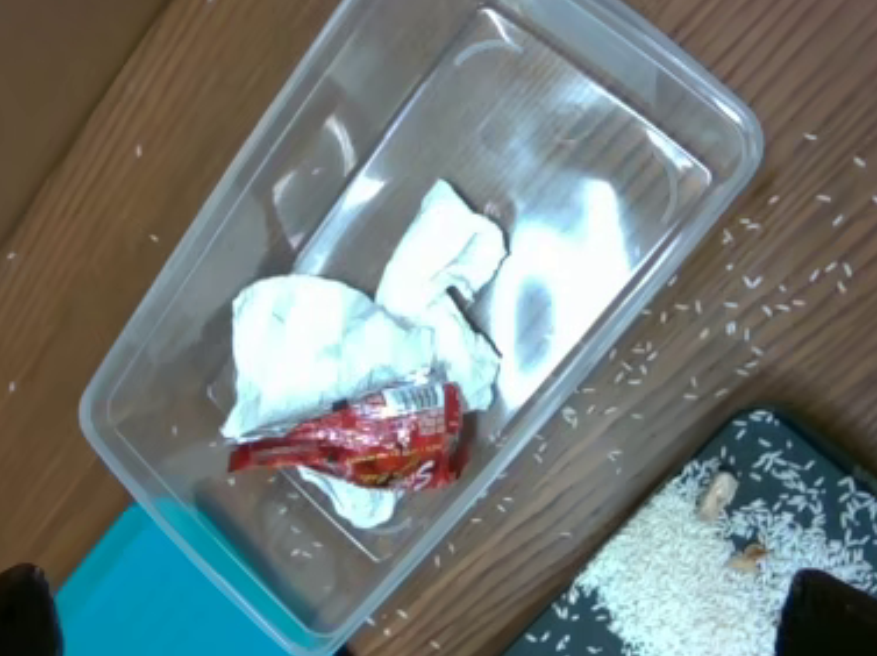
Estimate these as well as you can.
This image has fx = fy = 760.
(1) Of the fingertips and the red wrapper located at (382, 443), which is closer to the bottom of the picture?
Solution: The fingertips are closer to the bottom edge than the red wrapper located at (382, 443).
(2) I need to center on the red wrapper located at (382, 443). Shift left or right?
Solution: Hmm, left.
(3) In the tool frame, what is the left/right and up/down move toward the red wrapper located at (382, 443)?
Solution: Move 19 mm left and 156 mm down.
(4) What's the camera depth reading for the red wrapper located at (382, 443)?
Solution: Looks like 414 mm.
